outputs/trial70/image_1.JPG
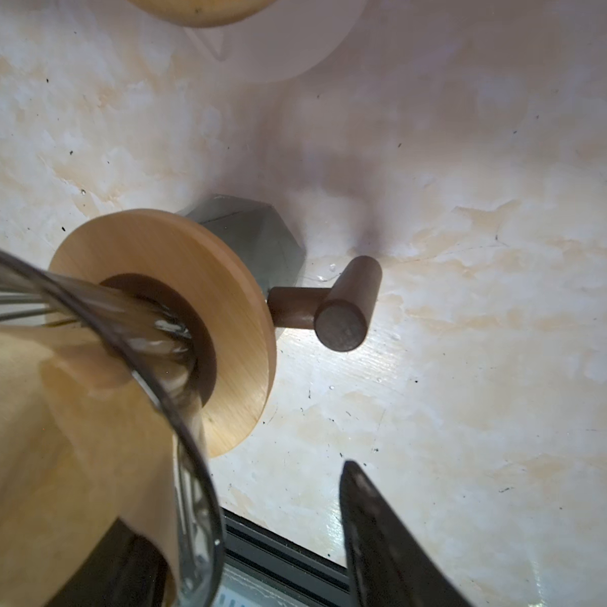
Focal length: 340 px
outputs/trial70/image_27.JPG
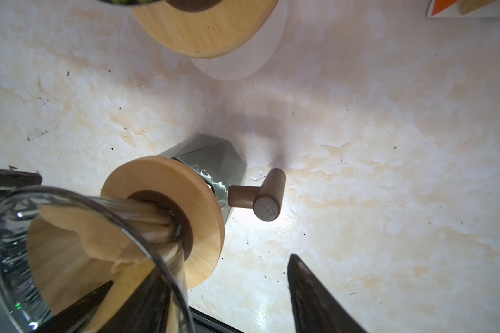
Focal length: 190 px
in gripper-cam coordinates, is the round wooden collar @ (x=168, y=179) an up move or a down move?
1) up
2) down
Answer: 1)
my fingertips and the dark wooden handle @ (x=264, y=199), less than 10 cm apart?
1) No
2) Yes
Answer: 2)
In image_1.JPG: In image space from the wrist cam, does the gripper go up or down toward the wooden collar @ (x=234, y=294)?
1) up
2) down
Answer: 1)
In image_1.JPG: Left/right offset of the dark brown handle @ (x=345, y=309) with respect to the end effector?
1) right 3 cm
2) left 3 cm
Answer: 1)
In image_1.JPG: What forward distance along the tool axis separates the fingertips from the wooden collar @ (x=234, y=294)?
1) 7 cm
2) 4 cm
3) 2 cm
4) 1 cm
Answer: 2)
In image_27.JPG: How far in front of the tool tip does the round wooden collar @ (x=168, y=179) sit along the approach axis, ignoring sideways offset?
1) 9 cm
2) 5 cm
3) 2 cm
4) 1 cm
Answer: 2)
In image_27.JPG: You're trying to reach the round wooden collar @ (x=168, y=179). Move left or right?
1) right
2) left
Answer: 2)
